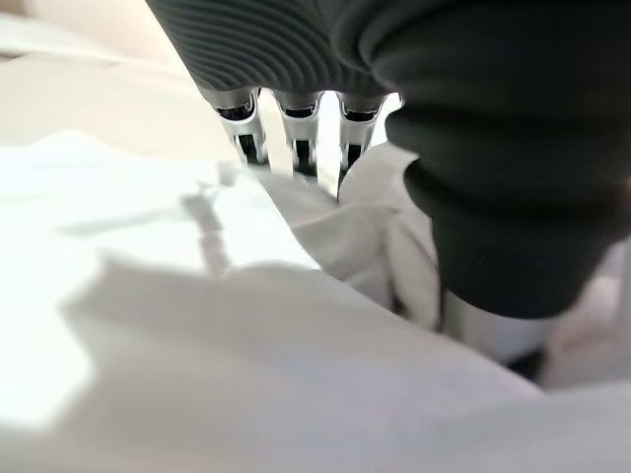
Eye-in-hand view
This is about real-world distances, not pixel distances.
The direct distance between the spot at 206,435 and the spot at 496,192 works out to 0.11 m.
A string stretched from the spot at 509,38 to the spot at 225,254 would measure 0.12 m.
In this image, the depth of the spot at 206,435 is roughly 0.10 m.
